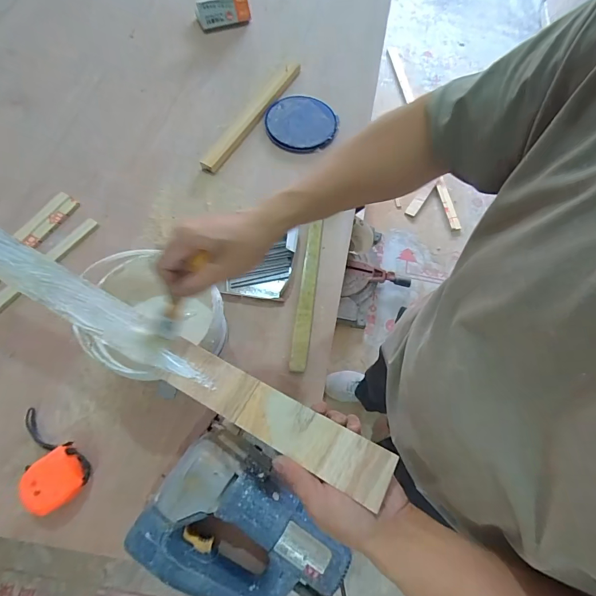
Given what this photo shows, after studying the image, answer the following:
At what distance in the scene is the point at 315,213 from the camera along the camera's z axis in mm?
386

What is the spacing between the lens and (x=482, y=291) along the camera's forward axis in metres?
0.278

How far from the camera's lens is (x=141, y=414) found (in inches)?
22.51

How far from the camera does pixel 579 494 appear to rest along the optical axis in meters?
0.202

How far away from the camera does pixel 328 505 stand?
0.337 meters

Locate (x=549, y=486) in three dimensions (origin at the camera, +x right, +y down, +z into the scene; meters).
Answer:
(0.166, 0.122, 0.228)

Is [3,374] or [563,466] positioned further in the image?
[3,374]

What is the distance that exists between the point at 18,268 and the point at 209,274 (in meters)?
0.269

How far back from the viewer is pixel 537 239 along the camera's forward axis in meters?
0.220

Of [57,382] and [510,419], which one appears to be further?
[57,382]

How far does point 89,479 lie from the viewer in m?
0.539

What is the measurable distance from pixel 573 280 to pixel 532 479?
148mm

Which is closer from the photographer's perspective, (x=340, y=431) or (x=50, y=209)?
(x=340, y=431)

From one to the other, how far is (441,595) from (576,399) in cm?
21.0

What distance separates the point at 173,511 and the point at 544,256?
19.01 inches

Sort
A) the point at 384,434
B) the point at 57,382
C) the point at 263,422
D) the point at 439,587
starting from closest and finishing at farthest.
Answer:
the point at 439,587 < the point at 263,422 < the point at 57,382 < the point at 384,434

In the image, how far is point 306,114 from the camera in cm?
74.4

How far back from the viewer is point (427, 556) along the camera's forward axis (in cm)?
31.0

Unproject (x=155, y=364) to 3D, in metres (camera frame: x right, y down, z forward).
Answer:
(-0.162, 0.074, 0.439)

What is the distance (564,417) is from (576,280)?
0.085 meters

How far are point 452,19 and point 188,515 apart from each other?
2.781 meters

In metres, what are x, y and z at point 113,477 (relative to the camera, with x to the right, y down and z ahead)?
(-0.250, 0.242, 0.540)

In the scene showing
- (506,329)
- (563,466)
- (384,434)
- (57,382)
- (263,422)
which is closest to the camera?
(563,466)
